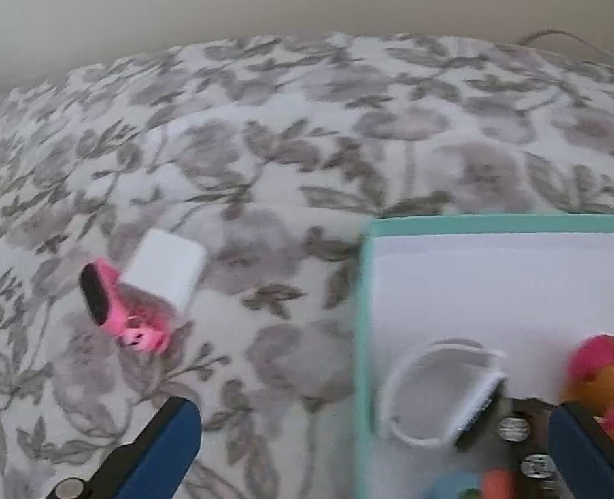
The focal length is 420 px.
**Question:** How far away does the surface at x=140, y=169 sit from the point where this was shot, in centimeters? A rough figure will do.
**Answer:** Approximately 32 centimeters

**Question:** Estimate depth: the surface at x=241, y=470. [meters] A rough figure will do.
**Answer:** Approximately 0.19 meters

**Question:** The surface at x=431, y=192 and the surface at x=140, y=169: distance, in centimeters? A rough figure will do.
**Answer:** Approximately 22 centimeters

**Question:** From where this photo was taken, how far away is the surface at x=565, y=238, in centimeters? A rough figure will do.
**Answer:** Approximately 21 centimeters

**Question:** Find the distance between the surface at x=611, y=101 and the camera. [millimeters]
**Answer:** Approximately 287 millimeters

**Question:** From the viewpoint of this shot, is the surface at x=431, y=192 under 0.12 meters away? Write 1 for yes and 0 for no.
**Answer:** 0

